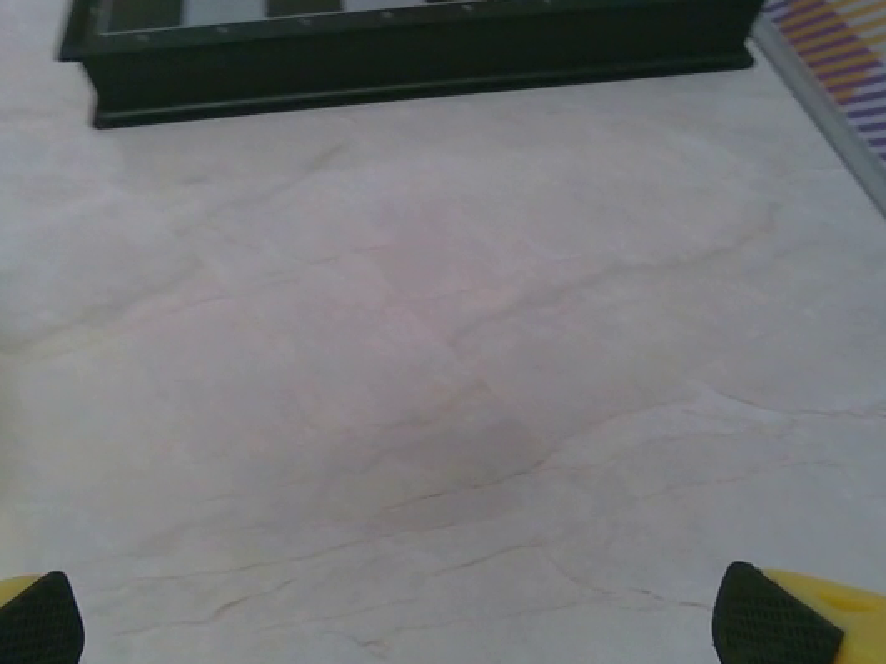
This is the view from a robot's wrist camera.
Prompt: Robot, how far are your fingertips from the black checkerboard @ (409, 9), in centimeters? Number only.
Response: 31

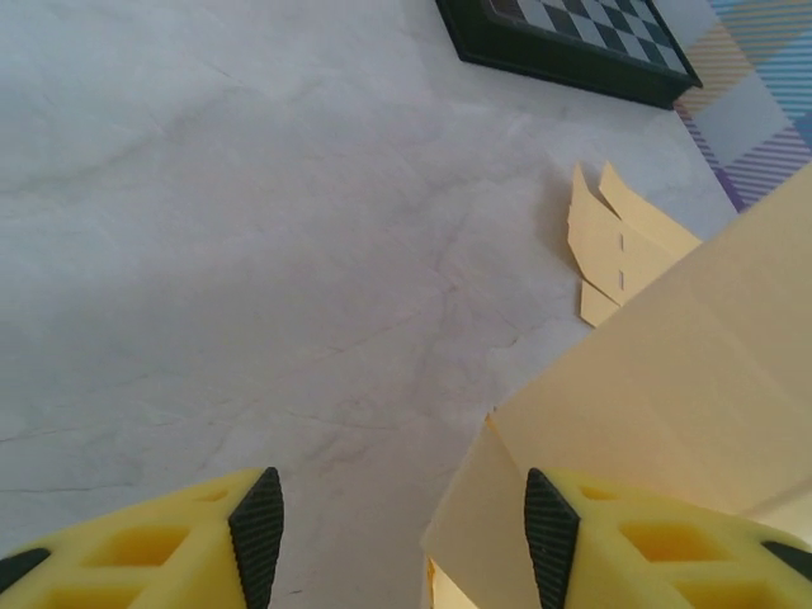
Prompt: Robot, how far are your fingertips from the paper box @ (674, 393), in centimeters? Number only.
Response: 6

